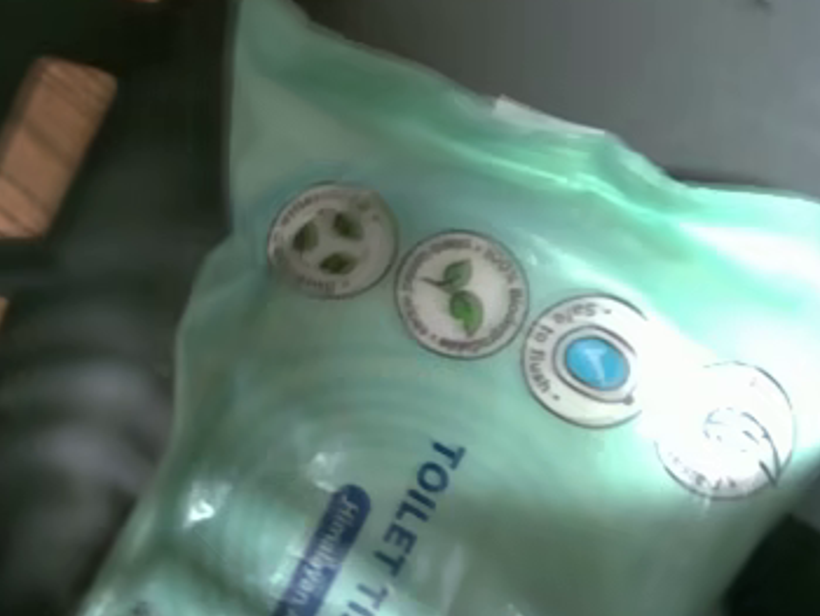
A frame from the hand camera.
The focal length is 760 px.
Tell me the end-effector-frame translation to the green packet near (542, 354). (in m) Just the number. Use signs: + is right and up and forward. [+0.023, +0.027, +0.002]
